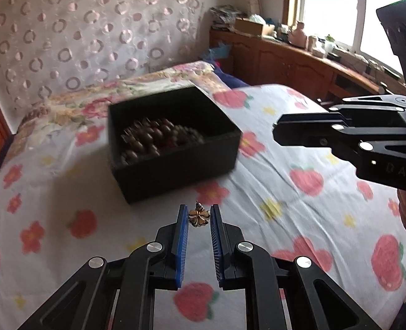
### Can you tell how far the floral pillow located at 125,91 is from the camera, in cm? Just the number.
102.3

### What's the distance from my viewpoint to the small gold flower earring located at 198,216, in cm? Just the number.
12.3

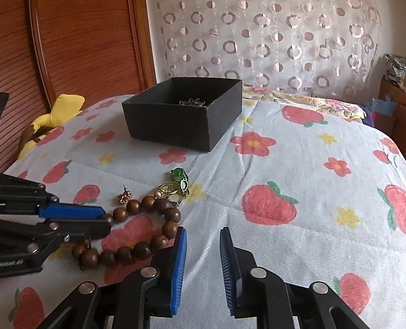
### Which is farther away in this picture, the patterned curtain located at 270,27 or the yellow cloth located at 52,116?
patterned curtain

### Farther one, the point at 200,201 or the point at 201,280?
point at 200,201

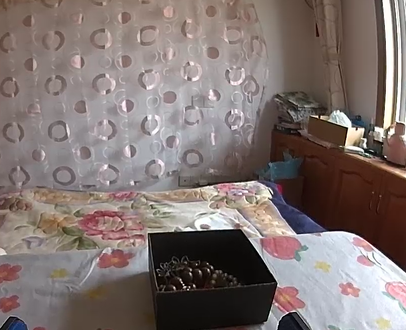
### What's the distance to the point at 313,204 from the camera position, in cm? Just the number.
196.3

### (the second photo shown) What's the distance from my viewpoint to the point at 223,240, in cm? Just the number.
10.5

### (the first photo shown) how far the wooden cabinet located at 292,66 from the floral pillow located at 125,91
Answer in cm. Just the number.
121.2

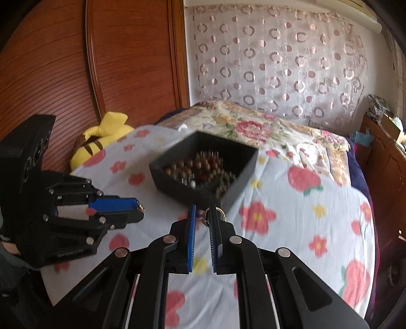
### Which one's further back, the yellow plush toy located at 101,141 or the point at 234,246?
yellow plush toy located at 101,141

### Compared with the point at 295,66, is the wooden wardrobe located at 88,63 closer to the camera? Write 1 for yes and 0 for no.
1

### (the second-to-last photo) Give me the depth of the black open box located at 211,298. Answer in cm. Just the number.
28.2

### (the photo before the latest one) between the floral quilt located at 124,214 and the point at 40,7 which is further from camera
point at 40,7

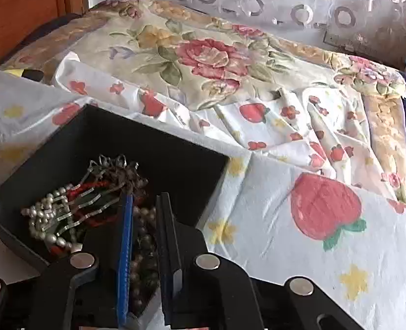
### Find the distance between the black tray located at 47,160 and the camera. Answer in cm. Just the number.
20.8

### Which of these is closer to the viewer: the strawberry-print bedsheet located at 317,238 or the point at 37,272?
point at 37,272

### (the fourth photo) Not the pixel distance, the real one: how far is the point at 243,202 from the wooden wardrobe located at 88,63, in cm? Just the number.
94.6

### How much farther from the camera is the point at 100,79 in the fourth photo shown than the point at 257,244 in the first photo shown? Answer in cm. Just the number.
46.0

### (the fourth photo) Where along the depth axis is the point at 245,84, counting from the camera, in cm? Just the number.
171.8

